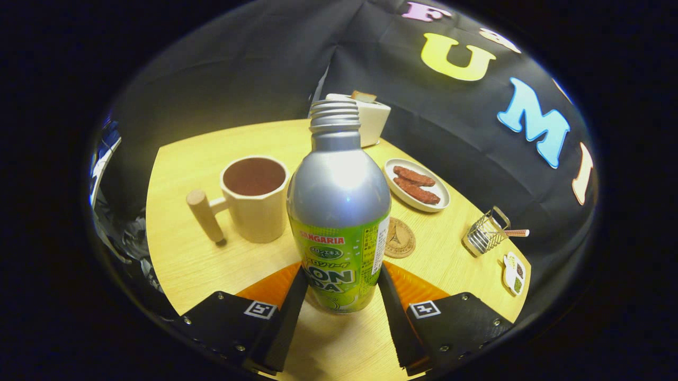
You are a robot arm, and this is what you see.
<question>Find the depth of the spot at (478, 214).</question>
<answer>Approximately 41.6 cm.</answer>
<question>Quick check: how far is the spot at (335, 308) from the spot at (458, 250)?</question>
<answer>Approximately 30.7 cm.</answer>
<question>How far is the spot at (392, 71) from the spot at (478, 214)?</question>
<answer>Approximately 75.5 cm.</answer>
<question>Straight-line distance, the spot at (214, 177) to the spot at (440, 130)?</question>
<answer>Approximately 74.3 cm.</answer>
<question>depth from camera for the spot at (458, 250)</question>
<answer>Approximately 29.6 cm.</answer>
<question>Let me know the depth of the spot at (392, 71).</question>
<answer>Approximately 55.8 cm.</answer>
